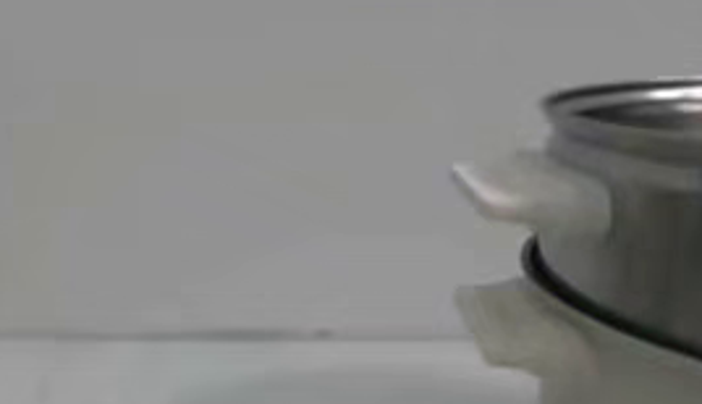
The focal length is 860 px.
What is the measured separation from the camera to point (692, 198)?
0.986 ft

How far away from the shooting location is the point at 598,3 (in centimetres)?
67.7

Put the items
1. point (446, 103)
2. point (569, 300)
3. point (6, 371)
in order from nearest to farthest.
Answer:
point (569, 300), point (6, 371), point (446, 103)

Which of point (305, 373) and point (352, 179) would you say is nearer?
point (305, 373)

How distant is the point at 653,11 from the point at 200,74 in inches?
13.04

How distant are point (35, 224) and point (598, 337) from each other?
1.578 ft

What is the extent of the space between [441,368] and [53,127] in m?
0.351

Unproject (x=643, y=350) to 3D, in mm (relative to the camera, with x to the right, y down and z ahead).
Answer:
(99, 52, 318)

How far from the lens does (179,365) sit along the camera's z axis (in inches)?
25.38

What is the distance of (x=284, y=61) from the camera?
662 mm

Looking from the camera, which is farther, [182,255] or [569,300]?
[182,255]

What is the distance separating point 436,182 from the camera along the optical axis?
695 mm

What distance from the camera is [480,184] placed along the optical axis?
1.181 ft

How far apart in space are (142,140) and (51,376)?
0.195 meters

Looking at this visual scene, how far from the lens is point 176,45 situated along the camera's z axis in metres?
0.650

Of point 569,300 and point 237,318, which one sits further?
point 237,318

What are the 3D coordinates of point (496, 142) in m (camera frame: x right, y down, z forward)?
(0.106, -0.043, 0.693)

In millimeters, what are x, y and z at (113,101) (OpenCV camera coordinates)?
(-184, -78, 655)

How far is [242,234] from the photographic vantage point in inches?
27.11

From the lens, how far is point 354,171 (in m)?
0.687

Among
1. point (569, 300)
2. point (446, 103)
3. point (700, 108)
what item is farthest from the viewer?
point (446, 103)

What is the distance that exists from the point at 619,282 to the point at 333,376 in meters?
0.337

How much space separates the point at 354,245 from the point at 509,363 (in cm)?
35.5
